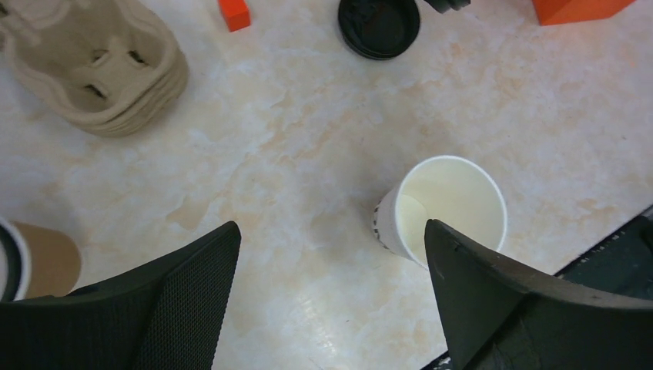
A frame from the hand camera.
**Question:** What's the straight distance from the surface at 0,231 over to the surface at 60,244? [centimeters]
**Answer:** Around 6 cm.

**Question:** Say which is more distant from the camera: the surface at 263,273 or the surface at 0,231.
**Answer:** The farther one is the surface at 263,273.

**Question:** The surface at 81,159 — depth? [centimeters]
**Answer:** Roughly 31 cm from the viewpoint.

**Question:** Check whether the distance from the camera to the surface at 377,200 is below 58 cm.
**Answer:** Yes

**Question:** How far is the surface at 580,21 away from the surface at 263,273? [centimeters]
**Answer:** Estimated: 50 cm.

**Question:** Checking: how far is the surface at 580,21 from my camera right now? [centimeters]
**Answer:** It's 43 cm away.

